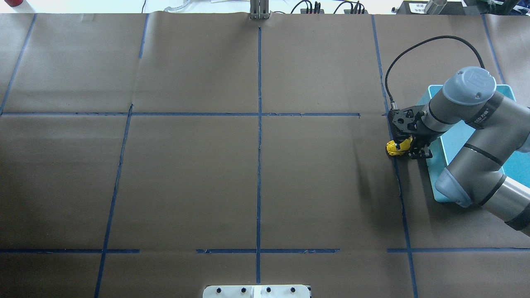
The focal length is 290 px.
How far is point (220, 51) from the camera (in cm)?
98.1
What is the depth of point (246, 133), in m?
0.877
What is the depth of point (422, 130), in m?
0.667
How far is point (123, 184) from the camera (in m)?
0.817
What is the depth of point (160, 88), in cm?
93.0
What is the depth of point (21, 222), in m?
0.768
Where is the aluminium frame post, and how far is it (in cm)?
(259, 9), 99.2 cm
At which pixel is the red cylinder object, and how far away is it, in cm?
(11, 3), 117.2 cm
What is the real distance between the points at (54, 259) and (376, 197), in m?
0.865
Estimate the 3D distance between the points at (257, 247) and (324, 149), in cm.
33.7
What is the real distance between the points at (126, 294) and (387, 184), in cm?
74.4
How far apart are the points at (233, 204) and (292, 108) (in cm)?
34.5
